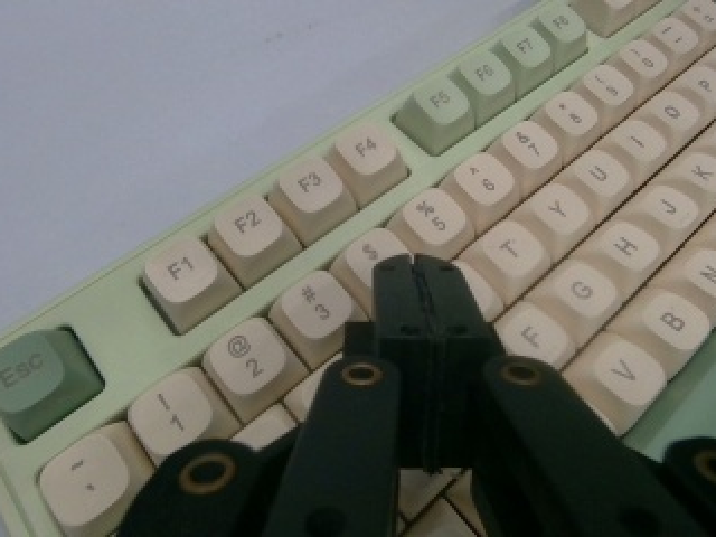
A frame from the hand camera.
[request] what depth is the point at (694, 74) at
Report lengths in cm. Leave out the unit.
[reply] 15.5
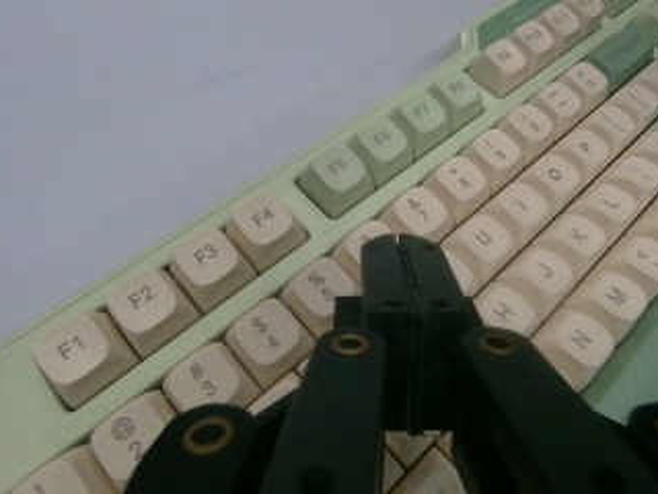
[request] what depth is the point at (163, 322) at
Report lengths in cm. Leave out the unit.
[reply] 11.5
